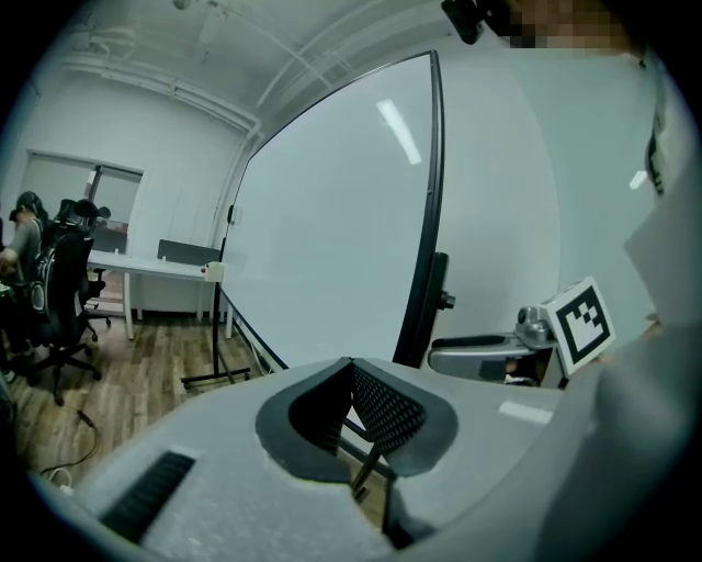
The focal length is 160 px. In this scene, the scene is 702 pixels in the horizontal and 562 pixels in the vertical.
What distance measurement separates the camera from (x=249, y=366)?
1355 millimetres

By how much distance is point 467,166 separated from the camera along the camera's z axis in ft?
1.88

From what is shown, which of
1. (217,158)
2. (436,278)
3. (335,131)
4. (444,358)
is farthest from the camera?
(217,158)

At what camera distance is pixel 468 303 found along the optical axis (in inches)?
21.66

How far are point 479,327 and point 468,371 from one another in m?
0.54

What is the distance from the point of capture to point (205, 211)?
5.617 feet

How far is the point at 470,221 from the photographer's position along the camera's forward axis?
22.40 inches

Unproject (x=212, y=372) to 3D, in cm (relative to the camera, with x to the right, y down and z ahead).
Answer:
(-122.9, 82.5, 108.6)

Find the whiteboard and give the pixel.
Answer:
[328, 242]

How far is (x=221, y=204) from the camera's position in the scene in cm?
183.0

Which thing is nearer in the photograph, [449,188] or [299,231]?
[299,231]

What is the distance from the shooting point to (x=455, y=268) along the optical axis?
1.946ft

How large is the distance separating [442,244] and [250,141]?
10.270 feet

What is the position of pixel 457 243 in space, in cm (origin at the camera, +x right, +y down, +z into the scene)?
(42.8, -14.5, 59.5)

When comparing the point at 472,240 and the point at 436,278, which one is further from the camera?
the point at 472,240

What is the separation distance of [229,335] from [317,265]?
2.08 meters

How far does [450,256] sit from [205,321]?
9.151 ft

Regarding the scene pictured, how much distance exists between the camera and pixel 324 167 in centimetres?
35.8
